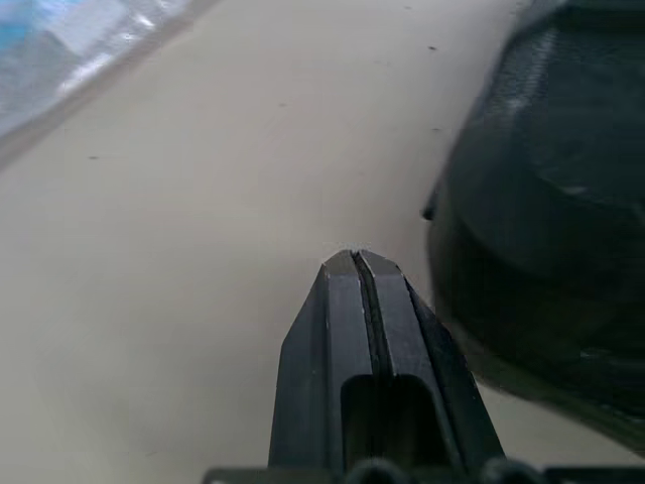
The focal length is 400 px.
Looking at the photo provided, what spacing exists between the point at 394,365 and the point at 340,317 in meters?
0.01

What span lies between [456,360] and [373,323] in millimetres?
15

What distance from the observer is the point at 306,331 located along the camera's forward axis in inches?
2.65

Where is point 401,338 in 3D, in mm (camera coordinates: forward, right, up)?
(65, 13, -16)

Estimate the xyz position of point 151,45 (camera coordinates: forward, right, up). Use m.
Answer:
(0.238, -0.103, 0.120)

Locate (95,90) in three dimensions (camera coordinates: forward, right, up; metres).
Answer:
(0.227, -0.130, 0.089)

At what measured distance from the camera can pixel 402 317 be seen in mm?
68

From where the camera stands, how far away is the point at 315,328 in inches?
2.65

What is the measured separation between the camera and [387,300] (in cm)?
7.1

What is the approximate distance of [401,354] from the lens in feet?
0.21

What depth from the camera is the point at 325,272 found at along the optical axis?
7.7cm

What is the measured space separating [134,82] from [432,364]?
0.23m

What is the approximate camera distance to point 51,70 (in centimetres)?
24.3

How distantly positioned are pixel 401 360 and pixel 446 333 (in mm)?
12

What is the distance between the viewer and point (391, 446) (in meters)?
0.07

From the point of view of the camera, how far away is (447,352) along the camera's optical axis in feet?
0.21
